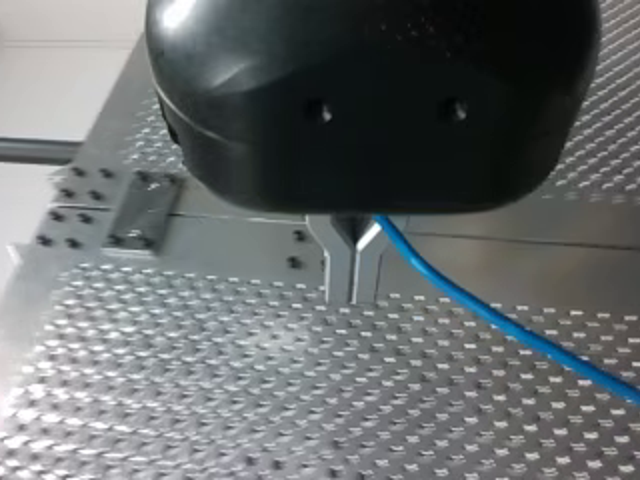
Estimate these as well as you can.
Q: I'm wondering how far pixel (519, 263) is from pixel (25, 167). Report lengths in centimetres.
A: around 150.5 centimetres
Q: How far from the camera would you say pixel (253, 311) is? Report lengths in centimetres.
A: around 50.5 centimetres
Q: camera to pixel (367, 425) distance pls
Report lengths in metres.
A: around 0.439 metres
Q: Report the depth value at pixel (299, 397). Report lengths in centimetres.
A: around 45.4 centimetres
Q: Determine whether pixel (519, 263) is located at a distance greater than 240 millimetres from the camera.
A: yes
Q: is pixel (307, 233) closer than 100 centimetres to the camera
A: yes
